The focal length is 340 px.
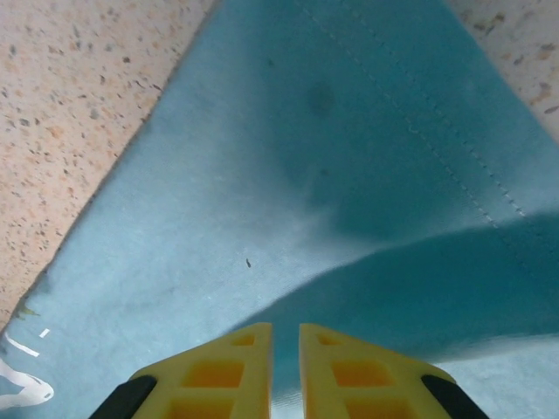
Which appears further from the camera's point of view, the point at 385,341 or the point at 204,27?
the point at 385,341

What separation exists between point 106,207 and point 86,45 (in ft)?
0.206

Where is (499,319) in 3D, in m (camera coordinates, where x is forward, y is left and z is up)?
(0.102, -0.066, -0.032)

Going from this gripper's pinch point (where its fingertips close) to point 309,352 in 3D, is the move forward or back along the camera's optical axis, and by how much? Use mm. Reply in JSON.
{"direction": "back", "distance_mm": 20}

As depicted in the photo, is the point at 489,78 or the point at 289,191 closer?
the point at 489,78

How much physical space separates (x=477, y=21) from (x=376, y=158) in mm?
38

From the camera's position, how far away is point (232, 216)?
12.4cm

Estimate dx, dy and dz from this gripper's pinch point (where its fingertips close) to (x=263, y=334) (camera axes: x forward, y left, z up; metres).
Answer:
(-0.011, 0.006, 0.006)

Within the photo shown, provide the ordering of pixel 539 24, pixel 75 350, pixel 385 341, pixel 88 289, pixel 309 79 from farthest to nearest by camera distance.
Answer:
pixel 75 350
pixel 88 289
pixel 385 341
pixel 309 79
pixel 539 24

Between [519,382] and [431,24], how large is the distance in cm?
11.3

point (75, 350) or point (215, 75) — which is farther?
point (75, 350)

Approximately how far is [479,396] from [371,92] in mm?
111

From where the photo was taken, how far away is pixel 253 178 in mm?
113

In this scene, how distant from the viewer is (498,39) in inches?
3.00

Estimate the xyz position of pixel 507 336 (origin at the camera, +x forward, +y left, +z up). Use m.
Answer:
(0.103, -0.069, -0.038)

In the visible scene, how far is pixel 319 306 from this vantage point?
0.125 m

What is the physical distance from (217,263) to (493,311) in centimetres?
9.6

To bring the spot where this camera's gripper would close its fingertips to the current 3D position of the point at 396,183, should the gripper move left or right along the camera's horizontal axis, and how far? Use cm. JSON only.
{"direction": "right", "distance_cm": 3.2}

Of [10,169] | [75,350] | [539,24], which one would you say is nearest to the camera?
[539,24]

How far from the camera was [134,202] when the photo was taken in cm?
13.8

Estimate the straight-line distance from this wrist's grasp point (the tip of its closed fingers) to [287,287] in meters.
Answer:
0.036

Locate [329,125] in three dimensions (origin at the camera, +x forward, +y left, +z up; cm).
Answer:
(9.7, -1.4, 2.5)

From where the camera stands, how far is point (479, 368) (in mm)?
113

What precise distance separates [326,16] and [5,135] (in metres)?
0.145

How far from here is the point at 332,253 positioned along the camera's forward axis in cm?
11.5

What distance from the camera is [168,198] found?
13.1 centimetres

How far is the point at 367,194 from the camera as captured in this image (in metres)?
0.101
